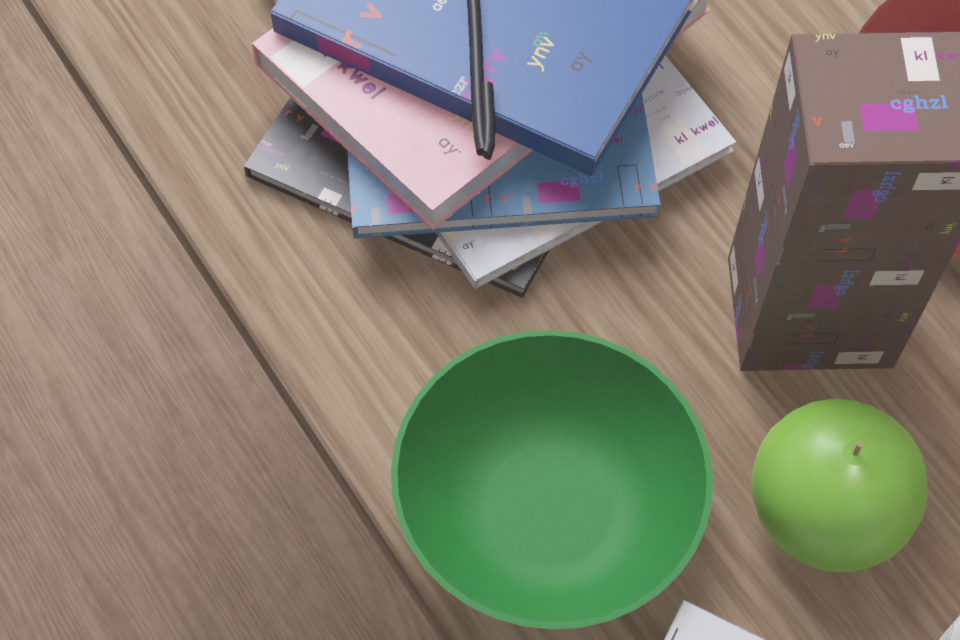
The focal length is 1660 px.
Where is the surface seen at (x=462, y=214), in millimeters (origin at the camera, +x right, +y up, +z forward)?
(-9, 53, 829)

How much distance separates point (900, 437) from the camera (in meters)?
0.74

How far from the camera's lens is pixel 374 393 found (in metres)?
0.82

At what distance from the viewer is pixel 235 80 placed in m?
0.90

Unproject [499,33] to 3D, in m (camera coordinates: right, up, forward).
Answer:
(0.010, 0.144, 0.838)

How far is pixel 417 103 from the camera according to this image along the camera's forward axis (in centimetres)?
83.7

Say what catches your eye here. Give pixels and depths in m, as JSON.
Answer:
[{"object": "bowl", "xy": [552, 479], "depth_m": 0.792}]

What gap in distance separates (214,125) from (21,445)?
3.372 feet

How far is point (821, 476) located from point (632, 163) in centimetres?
20.3

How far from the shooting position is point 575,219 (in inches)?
33.09

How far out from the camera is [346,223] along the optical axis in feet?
2.83

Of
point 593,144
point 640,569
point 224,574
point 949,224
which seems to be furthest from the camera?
point 224,574

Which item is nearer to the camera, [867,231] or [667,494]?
[867,231]

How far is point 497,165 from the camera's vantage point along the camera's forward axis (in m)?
0.83

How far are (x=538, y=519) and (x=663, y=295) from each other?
0.457 feet

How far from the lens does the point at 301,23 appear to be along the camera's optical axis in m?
0.84

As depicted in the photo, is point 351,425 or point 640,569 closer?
point 640,569

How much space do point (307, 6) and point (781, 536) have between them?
1.160 ft
